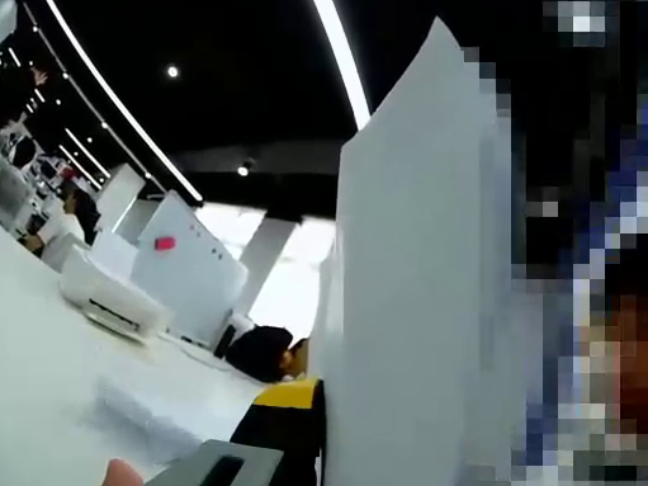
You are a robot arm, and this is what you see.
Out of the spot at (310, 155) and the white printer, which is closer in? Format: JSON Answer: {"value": "white printer"}
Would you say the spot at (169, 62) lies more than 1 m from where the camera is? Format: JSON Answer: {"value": true}
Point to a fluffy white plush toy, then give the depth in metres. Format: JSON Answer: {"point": null, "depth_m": null}
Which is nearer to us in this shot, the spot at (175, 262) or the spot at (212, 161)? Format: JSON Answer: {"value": "spot at (175, 262)"}
